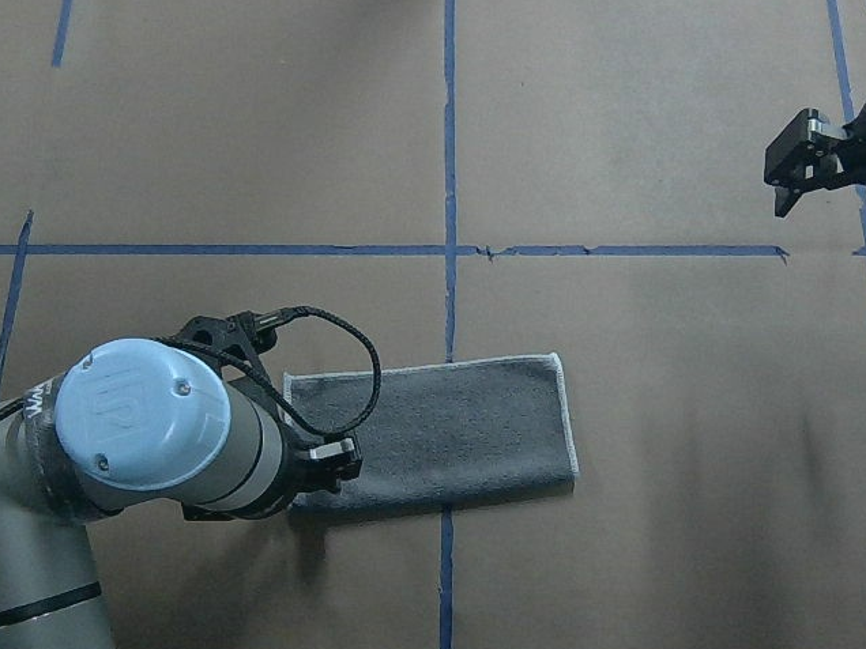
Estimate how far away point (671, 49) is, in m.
0.982
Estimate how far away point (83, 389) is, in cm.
47.9
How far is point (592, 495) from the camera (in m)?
0.817
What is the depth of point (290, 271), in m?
0.891
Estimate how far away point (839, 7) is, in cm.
99.6
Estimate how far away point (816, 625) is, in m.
0.784
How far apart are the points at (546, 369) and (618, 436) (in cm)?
8.6
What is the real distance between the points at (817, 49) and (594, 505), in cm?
53.8
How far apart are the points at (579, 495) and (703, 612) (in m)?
0.139
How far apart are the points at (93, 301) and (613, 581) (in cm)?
53.0
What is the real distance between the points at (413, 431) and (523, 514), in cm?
11.9
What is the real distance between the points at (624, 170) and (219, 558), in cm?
52.1
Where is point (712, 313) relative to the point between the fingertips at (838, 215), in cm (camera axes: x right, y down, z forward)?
-5.9, 6.8, 14.7
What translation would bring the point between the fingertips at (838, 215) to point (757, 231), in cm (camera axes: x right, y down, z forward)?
-1.0, -1.1, 17.2
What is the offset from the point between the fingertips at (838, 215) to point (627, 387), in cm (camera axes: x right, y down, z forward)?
-14.3, 13.5, 11.7
